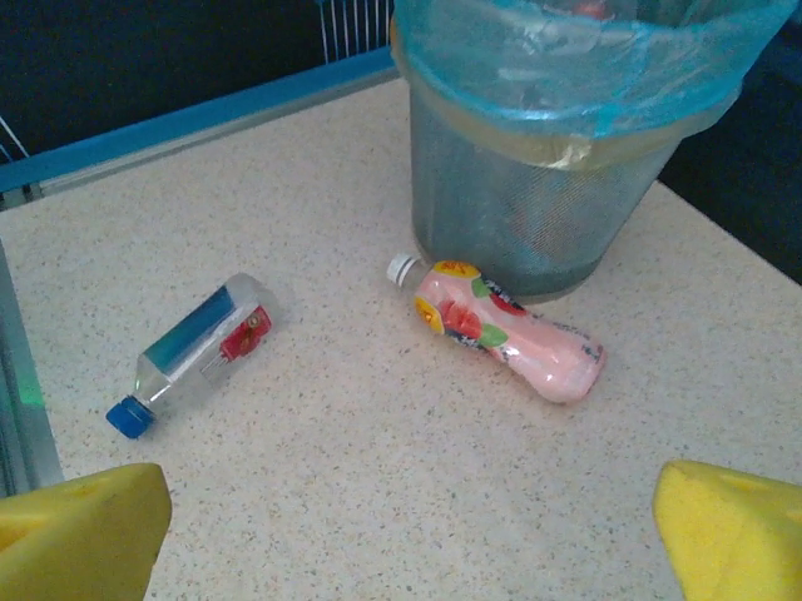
do the fingertips undershoot the bin at pixel x=552, y=164 when the gripper goes 56 centimetres forward?
nope
Answer right or left: which side of the bin at pixel x=552, y=164 is the gripper on in the image?
left
Would the fingers be to the right of the pink bottle at pixel x=508, y=331 in this picture?
nope
To reach the blue-capped bottle at pixel x=194, y=352, does the bin at pixel x=552, y=164 need to go left or right, judging by the image?
left
In the image, should the bin at pixel x=552, y=164 move up or down to reach the blue-capped bottle at pixel x=194, y=352?
down
With respect to the picture, does the bin at pixel x=552, y=164 head down or up to reach the pink bottle at pixel x=508, y=331?
down
